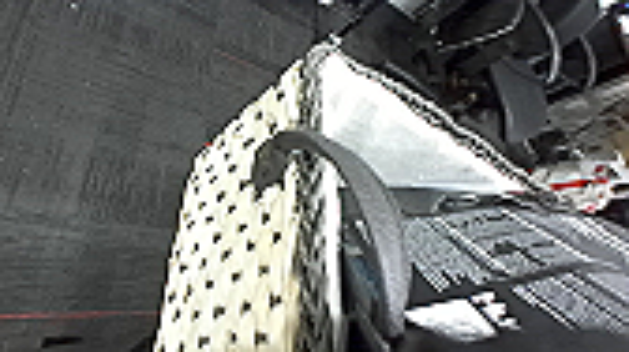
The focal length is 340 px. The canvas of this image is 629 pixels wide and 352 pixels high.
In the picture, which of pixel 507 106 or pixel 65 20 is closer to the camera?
pixel 65 20

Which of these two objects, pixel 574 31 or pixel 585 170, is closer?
pixel 574 31

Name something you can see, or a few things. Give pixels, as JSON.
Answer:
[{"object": "basket", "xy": [248, 245]}]

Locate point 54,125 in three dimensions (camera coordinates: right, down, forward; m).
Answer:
(-0.555, -0.130, 0.724)

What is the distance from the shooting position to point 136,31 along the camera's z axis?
896 mm

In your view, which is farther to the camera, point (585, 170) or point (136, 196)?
point (585, 170)

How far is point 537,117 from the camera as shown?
1408 mm

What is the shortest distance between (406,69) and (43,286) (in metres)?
1.642

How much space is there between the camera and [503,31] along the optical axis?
1.105 meters

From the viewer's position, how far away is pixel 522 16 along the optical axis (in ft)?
3.436

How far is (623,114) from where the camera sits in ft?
6.461

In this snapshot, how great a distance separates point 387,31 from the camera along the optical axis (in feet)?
5.471

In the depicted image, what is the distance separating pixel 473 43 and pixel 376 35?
53.2 centimetres

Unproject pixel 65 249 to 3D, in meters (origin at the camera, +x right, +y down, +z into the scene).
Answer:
(-0.497, 0.130, 0.677)

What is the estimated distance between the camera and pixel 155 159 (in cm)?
83.5

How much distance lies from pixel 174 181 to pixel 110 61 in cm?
33.8

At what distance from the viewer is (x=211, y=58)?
101.2 cm

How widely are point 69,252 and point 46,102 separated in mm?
331
